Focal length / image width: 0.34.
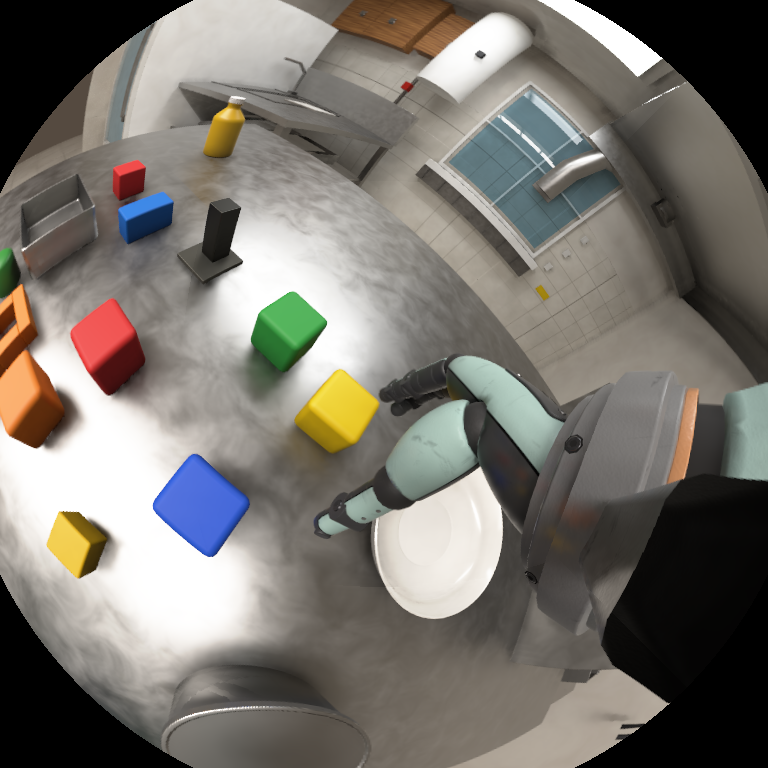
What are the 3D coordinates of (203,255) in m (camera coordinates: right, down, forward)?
(-0.271, -0.193, 0.289)

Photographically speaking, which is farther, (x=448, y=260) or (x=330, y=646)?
(x=448, y=260)

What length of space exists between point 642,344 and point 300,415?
3432mm

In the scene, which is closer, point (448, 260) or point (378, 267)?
point (378, 267)

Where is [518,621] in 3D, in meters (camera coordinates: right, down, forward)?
(0.294, 0.519, 0.337)

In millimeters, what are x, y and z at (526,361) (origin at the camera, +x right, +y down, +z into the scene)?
(530, -84, 859)

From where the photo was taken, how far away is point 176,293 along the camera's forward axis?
0.832 ft

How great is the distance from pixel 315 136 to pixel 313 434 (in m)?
4.124

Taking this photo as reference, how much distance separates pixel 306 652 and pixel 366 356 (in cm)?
42.1

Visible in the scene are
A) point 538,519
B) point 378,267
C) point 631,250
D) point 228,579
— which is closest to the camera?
point 538,519

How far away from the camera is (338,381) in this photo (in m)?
0.274

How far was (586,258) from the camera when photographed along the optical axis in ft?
7.001

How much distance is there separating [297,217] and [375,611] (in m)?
0.705

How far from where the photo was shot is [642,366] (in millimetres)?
1734

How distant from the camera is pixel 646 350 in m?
1.761

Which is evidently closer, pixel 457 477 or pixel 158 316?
pixel 457 477

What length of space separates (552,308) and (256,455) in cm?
355.9

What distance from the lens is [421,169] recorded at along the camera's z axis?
222.1 centimetres

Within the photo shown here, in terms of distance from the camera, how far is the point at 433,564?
301 millimetres

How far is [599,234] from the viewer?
186.8cm

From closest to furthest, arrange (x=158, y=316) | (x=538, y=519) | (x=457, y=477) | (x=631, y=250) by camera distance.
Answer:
(x=538, y=519) → (x=457, y=477) → (x=158, y=316) → (x=631, y=250)

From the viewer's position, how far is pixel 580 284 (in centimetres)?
236.6

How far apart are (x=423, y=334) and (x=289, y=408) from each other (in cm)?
32.6
